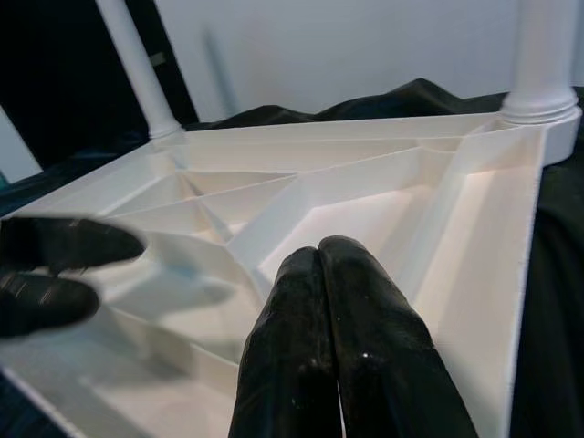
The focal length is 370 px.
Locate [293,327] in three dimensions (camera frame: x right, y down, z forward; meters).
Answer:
(0.000, 0.019, 0.064)

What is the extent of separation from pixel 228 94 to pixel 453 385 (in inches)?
32.36

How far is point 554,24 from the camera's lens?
0.26 meters

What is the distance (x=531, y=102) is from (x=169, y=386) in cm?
30.3

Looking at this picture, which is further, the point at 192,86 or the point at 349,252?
the point at 192,86

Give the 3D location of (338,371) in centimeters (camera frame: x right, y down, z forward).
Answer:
(0.8, 2.6, 6.2)

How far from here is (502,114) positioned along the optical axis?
279 millimetres

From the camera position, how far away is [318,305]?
2.71 inches

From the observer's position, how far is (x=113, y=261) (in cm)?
18.6

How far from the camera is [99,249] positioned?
0.19 m

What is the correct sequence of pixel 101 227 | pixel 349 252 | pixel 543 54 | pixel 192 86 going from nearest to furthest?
pixel 349 252 → pixel 101 227 → pixel 543 54 → pixel 192 86

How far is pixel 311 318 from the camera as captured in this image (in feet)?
0.21

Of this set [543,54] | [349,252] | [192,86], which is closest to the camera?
[349,252]

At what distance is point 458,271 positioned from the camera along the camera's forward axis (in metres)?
0.17

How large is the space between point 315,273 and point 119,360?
159mm

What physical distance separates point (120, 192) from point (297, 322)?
0.38m

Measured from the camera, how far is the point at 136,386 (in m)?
0.18

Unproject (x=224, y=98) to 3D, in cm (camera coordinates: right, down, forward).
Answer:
(-15.2, -25.9, 81.5)

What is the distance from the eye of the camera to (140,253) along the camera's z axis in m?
0.19

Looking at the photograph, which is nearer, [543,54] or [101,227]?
[101,227]

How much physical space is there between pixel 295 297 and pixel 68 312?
134mm

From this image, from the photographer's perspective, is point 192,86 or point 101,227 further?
point 192,86

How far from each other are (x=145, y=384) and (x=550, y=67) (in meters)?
0.33
